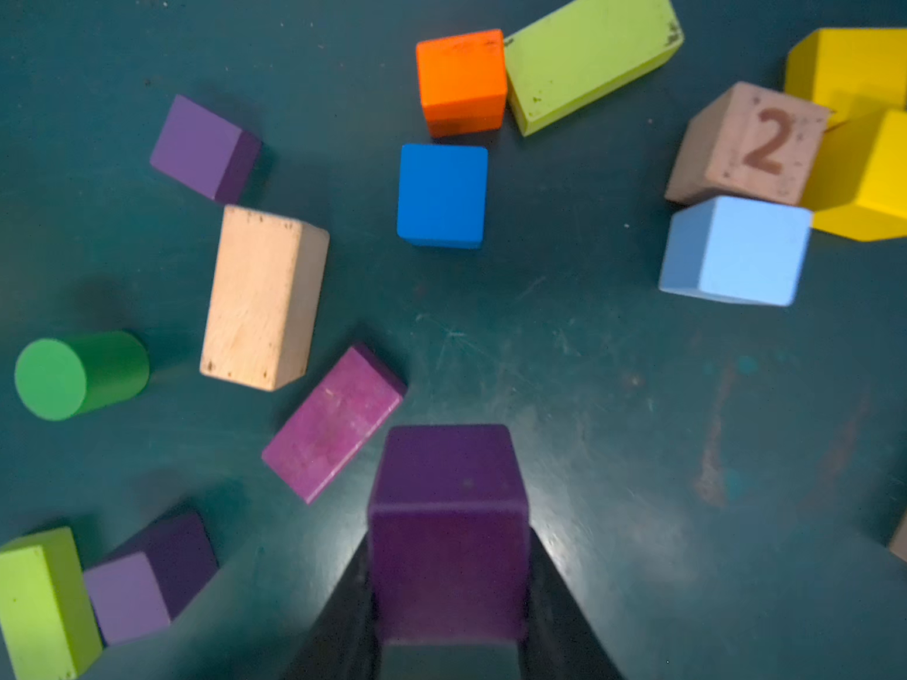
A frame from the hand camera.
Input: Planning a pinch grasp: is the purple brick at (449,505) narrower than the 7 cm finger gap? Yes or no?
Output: Yes.
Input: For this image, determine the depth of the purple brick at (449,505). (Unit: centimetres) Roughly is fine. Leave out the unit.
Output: 7
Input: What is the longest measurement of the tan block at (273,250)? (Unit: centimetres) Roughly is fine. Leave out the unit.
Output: 6
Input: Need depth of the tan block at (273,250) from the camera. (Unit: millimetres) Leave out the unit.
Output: 140
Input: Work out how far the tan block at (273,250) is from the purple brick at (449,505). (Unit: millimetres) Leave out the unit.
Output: 108
